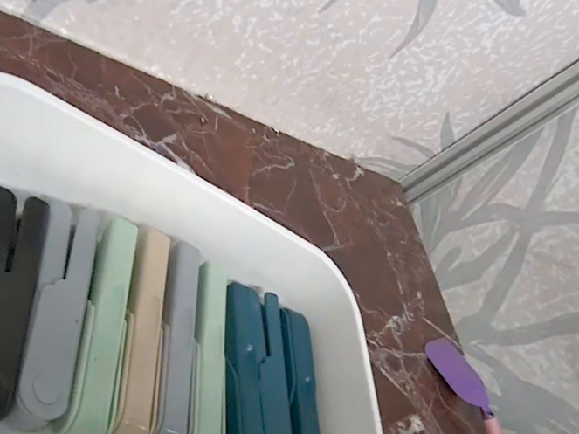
1. Out of the spot at (64, 417) and the spot at (234, 118), which one is the farther away?
spot at (234, 118)
2. Which one is more distant from the lens: the spot at (55, 313) or the spot at (439, 188)?
spot at (439, 188)
3. i need the depth for the spot at (80, 55)
[centimeters] Number only.
50.2
4. please estimate depth for the spot at (210, 243)
[centimeters] Number only.
45.9
5. distance from camera to the spot at (254, 407) in centimeters? Number only.
41.1
